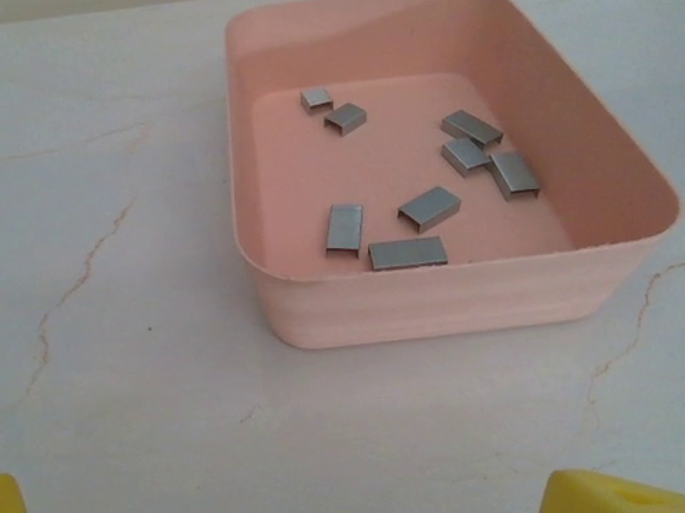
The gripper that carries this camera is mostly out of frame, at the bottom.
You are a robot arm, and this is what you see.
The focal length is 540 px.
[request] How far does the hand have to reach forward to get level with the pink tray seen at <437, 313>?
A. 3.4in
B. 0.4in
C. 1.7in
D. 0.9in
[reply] A
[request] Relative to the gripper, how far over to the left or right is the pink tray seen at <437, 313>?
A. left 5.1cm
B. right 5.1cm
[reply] B
